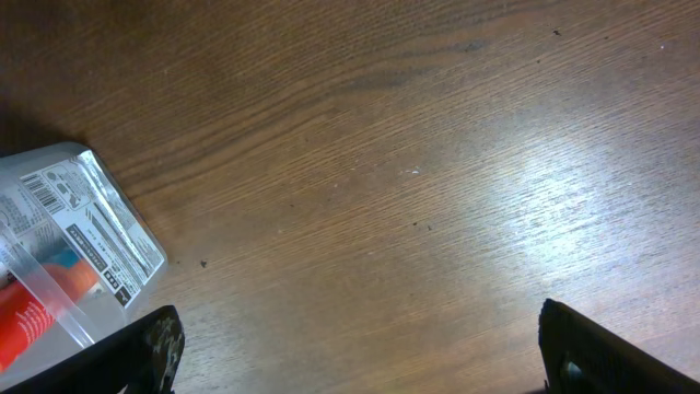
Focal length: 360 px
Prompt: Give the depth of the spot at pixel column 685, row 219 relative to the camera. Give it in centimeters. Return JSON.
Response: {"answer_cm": 26.1}

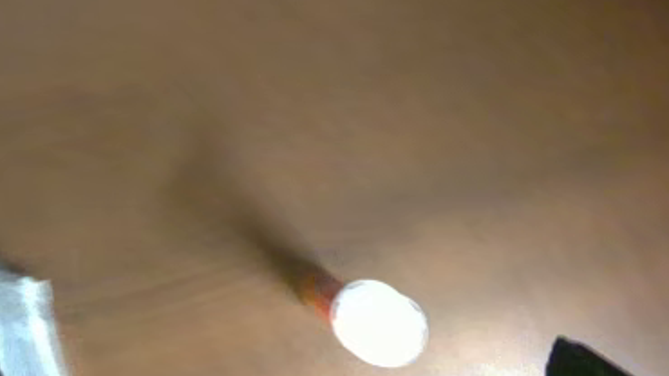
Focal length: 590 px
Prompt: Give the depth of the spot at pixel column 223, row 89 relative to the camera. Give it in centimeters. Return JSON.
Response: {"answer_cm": 40.7}

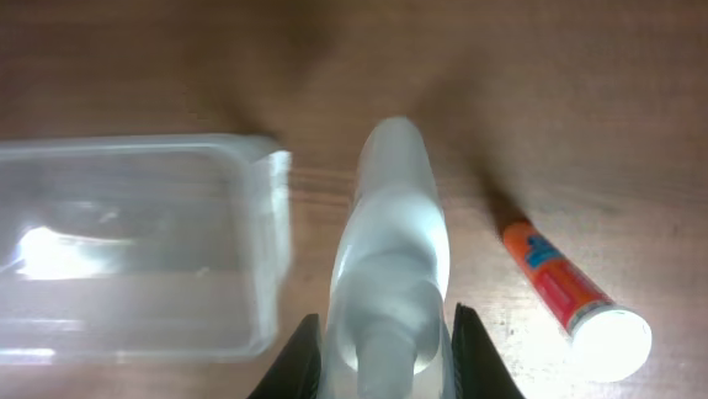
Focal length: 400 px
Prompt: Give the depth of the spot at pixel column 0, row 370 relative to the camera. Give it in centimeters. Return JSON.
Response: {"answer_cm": 38.5}

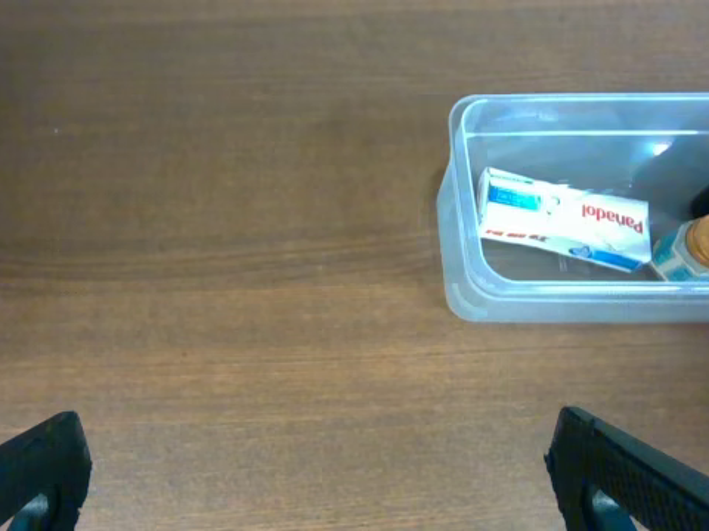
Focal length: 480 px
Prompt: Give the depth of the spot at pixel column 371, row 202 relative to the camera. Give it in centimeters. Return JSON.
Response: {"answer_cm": 38.9}

